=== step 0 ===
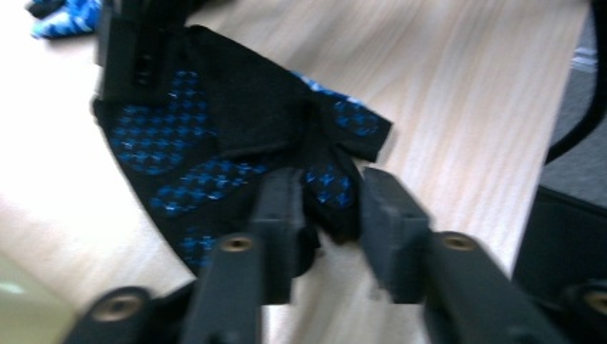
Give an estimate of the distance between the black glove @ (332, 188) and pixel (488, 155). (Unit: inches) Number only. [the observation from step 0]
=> 2.7
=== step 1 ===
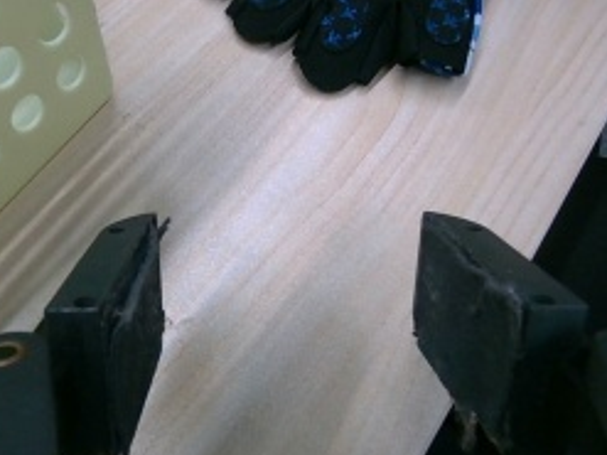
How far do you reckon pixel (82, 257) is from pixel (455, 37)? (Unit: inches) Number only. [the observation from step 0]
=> 7.4
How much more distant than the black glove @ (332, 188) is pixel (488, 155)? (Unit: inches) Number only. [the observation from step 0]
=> 1.0
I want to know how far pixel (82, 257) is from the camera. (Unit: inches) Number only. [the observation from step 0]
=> 4.6
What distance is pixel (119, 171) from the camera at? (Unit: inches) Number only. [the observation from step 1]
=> 5.4
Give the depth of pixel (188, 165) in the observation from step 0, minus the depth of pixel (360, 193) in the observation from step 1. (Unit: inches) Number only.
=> -1.6
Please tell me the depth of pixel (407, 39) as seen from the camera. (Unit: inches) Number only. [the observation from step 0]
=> 6.0
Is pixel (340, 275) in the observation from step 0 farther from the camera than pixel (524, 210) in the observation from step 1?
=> No.
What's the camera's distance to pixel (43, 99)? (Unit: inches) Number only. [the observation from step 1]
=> 4.6
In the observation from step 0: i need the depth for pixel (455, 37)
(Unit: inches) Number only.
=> 5.9
